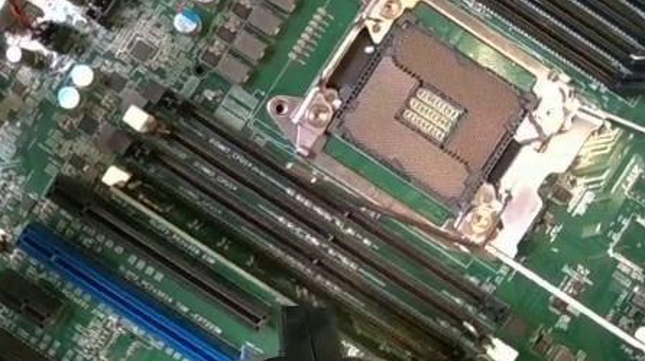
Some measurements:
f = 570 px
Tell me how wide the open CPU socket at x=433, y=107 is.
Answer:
Around 59 millimeters across.
